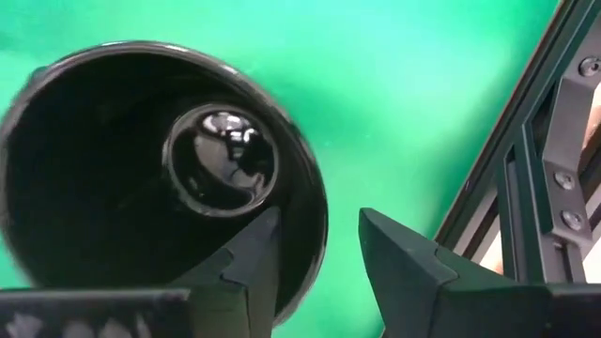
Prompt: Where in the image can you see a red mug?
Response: not in view

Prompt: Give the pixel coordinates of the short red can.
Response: not found

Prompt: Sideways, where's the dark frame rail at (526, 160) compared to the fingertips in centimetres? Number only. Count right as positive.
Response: 10.2

